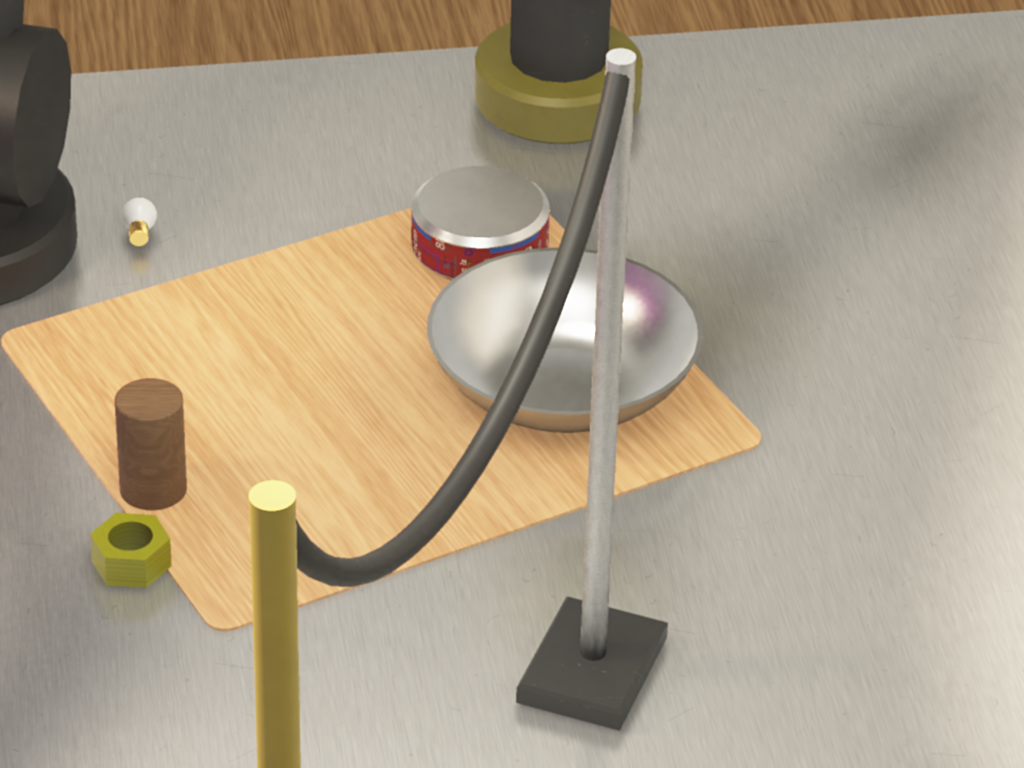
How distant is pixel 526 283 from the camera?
2.19 meters

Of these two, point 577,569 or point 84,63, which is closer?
point 577,569

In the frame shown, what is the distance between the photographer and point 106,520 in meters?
2.02

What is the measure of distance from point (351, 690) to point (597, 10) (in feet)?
1.88

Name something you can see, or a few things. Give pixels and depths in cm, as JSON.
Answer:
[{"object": "can", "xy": [476, 218], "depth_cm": 223.2}, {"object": "bowl", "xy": [560, 390], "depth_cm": 215.0}]

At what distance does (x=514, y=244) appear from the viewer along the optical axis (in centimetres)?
222.1

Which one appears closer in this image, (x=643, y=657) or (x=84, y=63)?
(x=643, y=657)

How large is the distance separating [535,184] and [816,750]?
48.8 centimetres

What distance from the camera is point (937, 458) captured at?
211.8 cm

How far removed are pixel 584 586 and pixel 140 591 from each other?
0.843 feet

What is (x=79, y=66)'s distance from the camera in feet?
13.44

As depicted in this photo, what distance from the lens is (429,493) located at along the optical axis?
6.823 feet

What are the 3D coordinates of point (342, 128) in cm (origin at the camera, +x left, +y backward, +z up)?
(11.0, -237.2, 16.6)

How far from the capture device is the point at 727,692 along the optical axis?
195.7 centimetres

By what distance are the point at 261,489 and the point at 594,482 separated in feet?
1.66

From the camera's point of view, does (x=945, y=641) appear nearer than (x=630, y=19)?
Yes

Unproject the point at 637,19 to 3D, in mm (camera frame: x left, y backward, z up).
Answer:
(-144, -4197, 418)

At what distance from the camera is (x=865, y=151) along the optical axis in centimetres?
236.4
